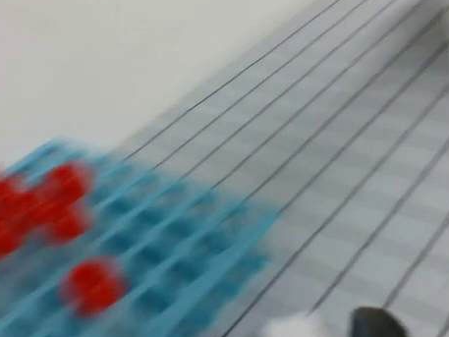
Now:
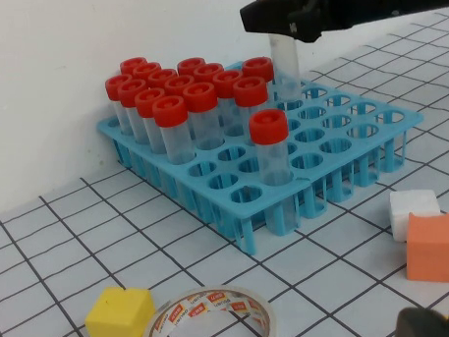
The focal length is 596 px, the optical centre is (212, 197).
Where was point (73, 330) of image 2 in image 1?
out of view
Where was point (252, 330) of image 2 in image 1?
out of view
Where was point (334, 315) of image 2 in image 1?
out of view
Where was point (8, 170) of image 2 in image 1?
out of view
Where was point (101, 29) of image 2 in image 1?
out of view
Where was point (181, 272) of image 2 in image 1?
out of view
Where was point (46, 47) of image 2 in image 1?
out of view
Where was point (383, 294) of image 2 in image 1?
out of view
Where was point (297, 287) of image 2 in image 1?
out of view
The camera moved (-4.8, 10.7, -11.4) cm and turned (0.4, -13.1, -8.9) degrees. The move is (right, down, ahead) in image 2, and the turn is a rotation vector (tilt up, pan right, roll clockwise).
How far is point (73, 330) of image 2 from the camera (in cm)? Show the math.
Match in image 1: out of view, so can't triangulate
Depth by eye ≈ 44.6 cm
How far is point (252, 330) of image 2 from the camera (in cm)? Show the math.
Match in image 1: out of view, so can't triangulate
Depth by eye ≈ 41.5 cm
